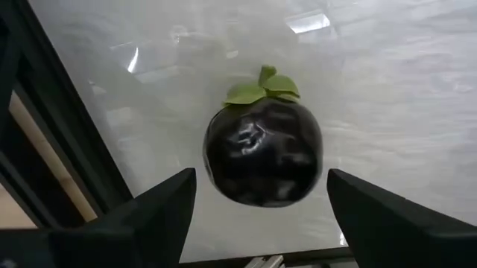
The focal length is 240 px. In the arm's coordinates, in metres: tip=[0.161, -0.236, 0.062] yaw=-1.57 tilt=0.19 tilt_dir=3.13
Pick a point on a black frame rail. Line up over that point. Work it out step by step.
Black frame rail: pixel (77, 128)
Spot straight below the gripper: (262, 171)
Error right in the picture ≈ -0.123 m
Error up in the picture ≈ -0.008 m (measured parallel to the ground, though from here the point appears above the landing spot)
Picture right, in the arm's axes = (cos(yaw), sin(yaw)) = (cos(-1.57), sin(-1.57)) = (0.001, -1.000)
Picture up, in the arm's axes = (-sin(yaw), cos(yaw)) = (1.000, 0.001)
Move = error right * picture right + error up * picture up = -0.123 * (0.001, -1.000) + (-0.008) * (1.000, 0.001) = (-0.008, 0.123) m
Target = tip + move = (0.161, -0.236) + (-0.008, 0.123) = (0.153, -0.113) m
Distance to move = sqrt((-0.008)^2 + 0.123^2) = 0.123 m
Already lined up (within 0.02 m)? 0.123 >= 0.02, so no
